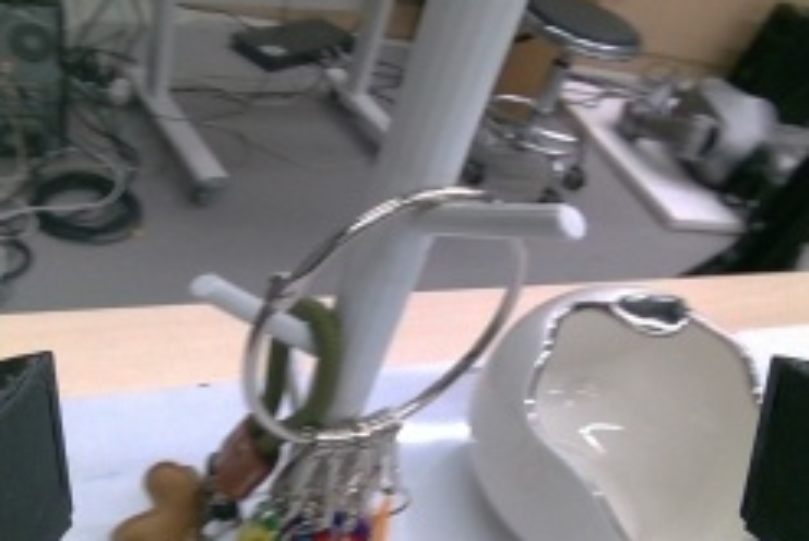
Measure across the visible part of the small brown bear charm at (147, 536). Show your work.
Physical size ≈ 3.3 cm
Opposite edges: (112, 536), (198, 536)
Apparent size = 198 - 112 = 86 px
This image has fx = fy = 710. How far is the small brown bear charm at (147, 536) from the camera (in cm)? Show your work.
Depth = focal length × physical size / apparent size = 710 × 3.3 / 86 = 27.2 cm
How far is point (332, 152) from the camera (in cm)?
188.8
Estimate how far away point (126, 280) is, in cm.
134.8
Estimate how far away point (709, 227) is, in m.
2.090
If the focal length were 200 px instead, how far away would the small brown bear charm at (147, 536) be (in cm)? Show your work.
Depth = focal length × physical size / apparent size = 200 × 3.3 / 86 = 7.7 cm
